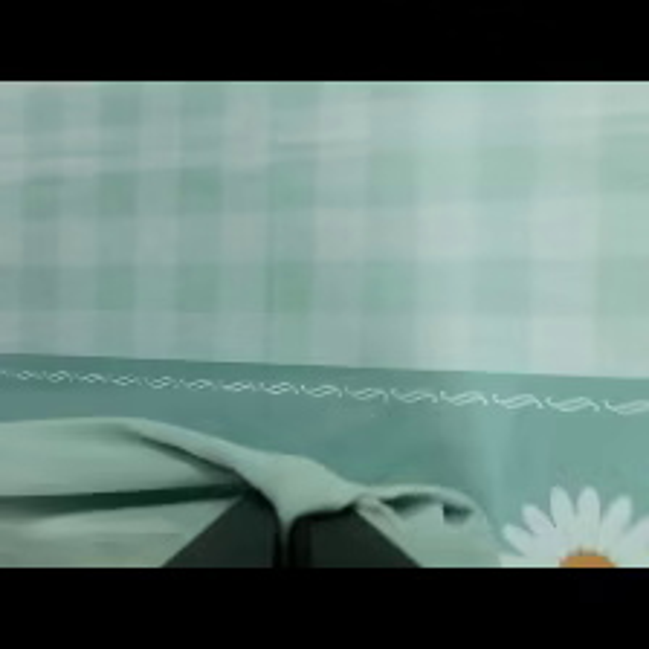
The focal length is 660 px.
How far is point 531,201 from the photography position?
449 mm

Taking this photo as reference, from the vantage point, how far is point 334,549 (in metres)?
0.139

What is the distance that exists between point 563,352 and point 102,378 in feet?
1.188

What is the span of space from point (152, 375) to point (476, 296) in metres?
0.264

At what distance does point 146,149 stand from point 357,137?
17.7 cm

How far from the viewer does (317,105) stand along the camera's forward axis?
1.638ft

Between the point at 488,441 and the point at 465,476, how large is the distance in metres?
0.029

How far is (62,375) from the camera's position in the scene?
0.581 m

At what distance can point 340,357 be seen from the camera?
493 mm

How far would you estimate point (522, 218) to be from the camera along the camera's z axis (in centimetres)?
45.1

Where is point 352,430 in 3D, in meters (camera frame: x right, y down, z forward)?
(0.052, 0.051, 0.488)

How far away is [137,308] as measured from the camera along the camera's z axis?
551mm

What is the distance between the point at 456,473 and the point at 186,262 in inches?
10.38

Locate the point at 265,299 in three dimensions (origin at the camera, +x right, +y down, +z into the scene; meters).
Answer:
(-0.013, -0.048, 0.513)

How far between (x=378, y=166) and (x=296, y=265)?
0.304 feet

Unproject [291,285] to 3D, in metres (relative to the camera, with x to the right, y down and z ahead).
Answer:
(0.007, -0.058, 0.506)

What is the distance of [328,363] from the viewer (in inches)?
19.52

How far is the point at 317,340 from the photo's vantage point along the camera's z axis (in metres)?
0.499

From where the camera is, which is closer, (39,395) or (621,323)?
(621,323)
